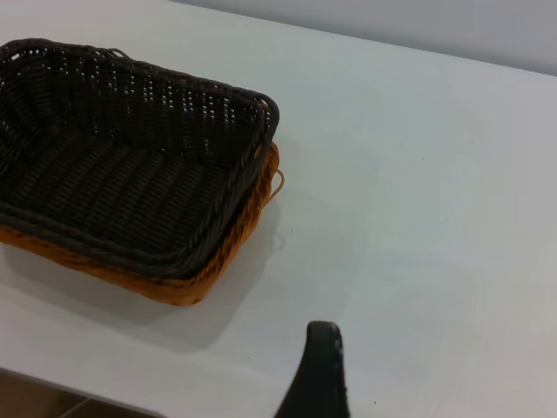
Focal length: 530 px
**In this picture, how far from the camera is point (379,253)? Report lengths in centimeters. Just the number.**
55.8

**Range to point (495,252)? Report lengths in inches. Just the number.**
22.1

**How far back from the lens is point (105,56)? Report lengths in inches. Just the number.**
21.2

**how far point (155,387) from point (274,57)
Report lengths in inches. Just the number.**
18.4

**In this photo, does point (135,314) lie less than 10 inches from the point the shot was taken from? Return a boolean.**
False

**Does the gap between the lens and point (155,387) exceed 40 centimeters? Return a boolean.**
True

